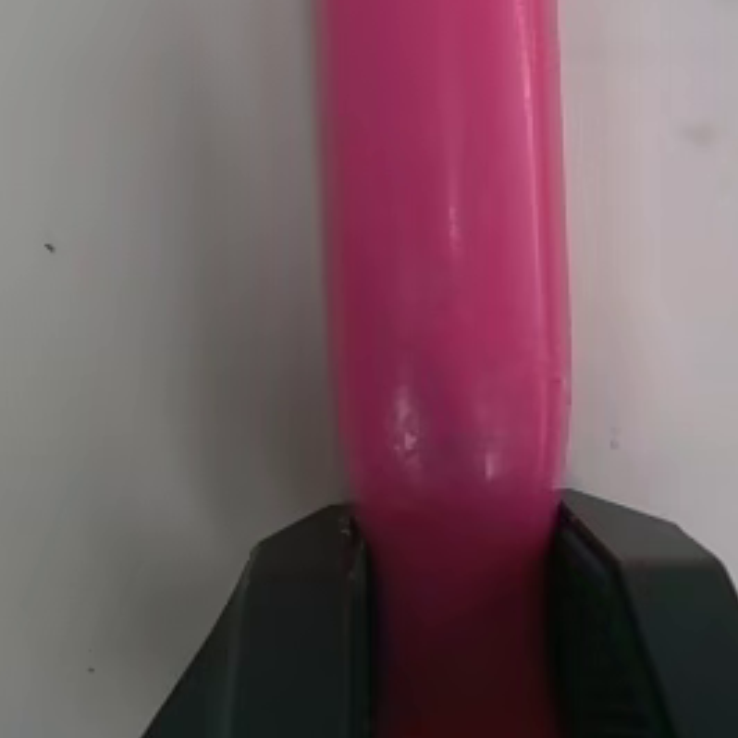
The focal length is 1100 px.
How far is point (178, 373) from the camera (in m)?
0.109
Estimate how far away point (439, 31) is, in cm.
8.5
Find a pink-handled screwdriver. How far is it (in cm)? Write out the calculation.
Position in the image: (445, 181)
Opposite edges: (341, 430), (563, 421)
Apparent span = √((563 - 341)² + (430 - 421)²) = 222 px
Real span ≈ 1.8 cm
Distance = focal length · real span / apparent span = 1100 · 1.8 / 222 = 8.9 cm
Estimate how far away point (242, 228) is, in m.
0.109
